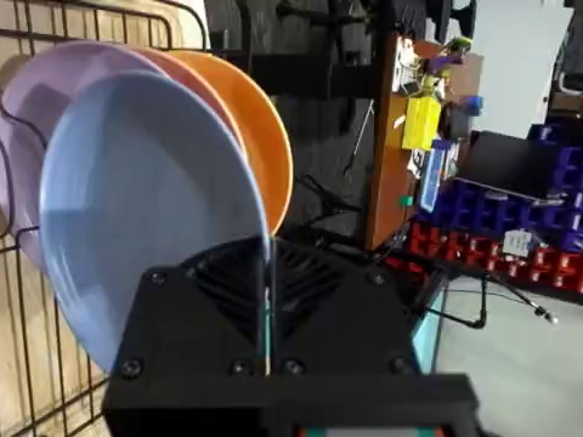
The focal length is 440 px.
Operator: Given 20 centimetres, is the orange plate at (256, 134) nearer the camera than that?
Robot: No
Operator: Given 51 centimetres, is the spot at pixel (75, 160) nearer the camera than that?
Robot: Yes
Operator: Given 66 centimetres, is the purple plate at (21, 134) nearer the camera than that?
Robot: Yes
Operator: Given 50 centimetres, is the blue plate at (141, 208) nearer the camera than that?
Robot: Yes
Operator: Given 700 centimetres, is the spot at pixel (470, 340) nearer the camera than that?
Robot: Yes
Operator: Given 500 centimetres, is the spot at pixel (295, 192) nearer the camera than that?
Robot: Yes
